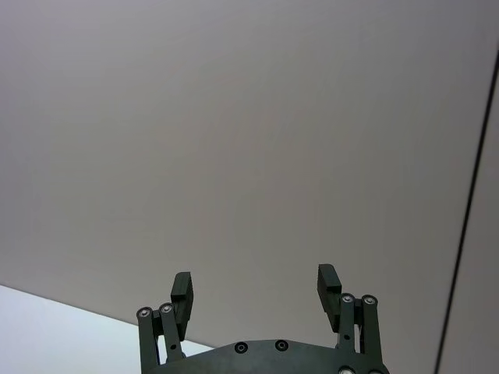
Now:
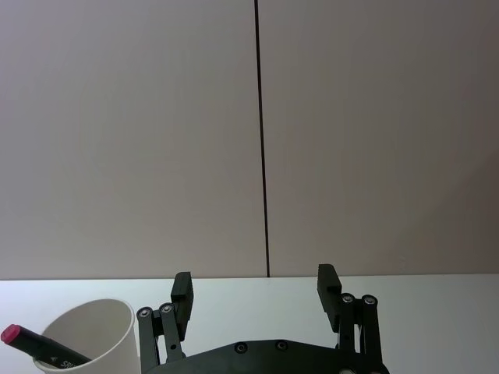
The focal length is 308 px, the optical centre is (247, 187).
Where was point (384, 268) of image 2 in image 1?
out of view
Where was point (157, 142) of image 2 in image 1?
[319, 205]
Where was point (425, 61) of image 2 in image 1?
out of view
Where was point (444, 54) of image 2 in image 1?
out of view
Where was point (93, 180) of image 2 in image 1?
[231, 234]
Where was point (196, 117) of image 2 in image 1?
[378, 183]
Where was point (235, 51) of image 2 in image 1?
[455, 107]
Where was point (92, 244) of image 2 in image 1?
[211, 304]
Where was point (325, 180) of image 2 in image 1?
out of view
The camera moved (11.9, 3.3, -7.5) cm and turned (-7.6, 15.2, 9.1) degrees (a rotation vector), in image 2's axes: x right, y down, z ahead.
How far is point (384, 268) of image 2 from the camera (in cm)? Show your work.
In image 1: out of view, so can't triangulate
Depth by eye ≈ 50.0 cm
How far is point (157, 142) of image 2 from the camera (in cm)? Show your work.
In image 1: (319, 205)
Lens distortion: small
Corrected for the turn = (319, 205) rotated by (7.6, -15.2, -9.1) degrees = (235, 159)
Shift in x = 235 − 157 = 78 px
Pixels from centre = 235 − 247 = -12 px
Depth = (focal length × move right − pixels from centre × move ahead) / shift = (308 × 11.9 − (-12) × (-7.5)) / 78 = (3665.2 − 90) / 78 = 3575.2 / 78 = 45.8 cm
